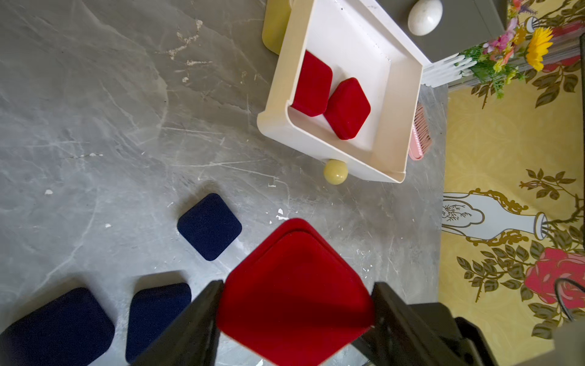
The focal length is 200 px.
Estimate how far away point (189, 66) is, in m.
0.241
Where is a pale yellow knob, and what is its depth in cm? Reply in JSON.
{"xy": [336, 168], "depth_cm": 23.2}
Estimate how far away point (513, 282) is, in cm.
55.7
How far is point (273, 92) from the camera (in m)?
0.195
